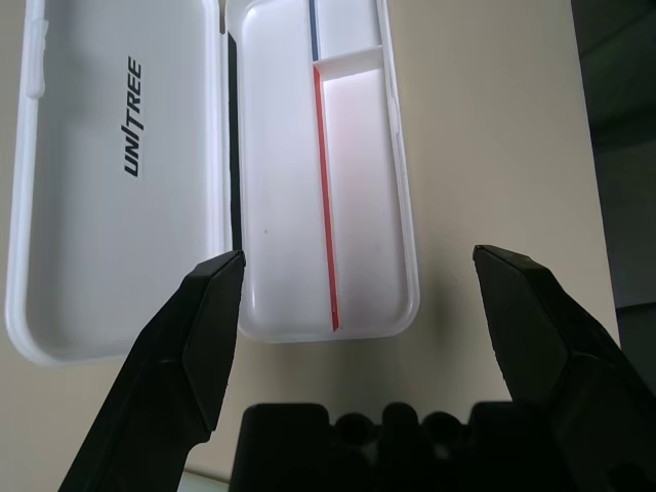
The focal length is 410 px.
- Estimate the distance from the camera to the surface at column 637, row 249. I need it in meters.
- Approximately 0.595 metres.
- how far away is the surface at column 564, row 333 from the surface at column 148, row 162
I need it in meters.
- Approximately 0.165 metres.
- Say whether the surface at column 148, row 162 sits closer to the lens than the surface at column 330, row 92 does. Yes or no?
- Yes.
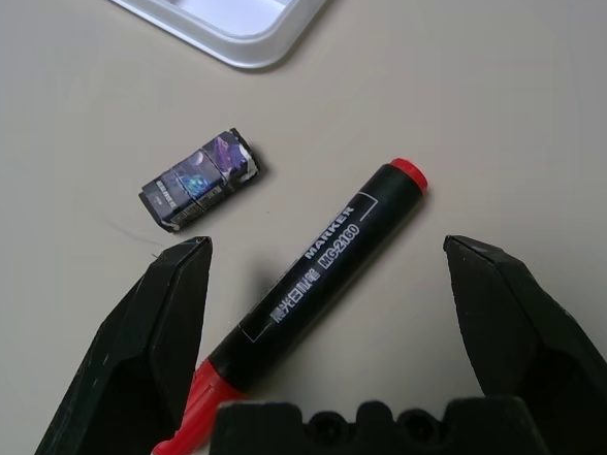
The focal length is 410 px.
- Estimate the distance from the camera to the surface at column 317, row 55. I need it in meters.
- Approximately 0.168 metres.
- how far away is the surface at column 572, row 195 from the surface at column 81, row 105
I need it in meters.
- Approximately 0.195 metres.
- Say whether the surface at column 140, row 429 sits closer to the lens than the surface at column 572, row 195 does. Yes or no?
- Yes.
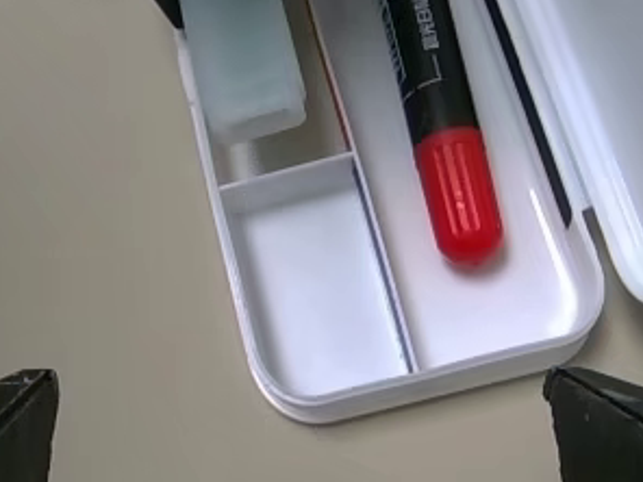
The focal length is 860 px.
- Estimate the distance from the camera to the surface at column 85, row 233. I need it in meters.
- Approximately 0.236 metres.
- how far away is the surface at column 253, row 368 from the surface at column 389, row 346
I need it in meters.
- Approximately 0.035 metres.
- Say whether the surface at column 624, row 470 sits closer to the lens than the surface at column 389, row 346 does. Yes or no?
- Yes.
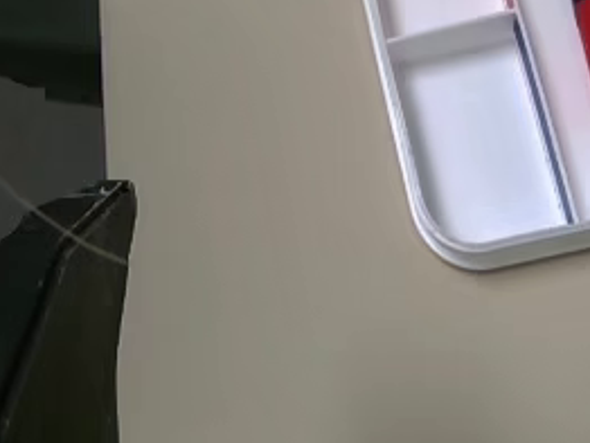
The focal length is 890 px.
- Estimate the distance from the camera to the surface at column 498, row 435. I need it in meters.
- Approximately 0.219 metres.
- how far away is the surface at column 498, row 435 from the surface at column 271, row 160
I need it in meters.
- Approximately 0.094 metres.
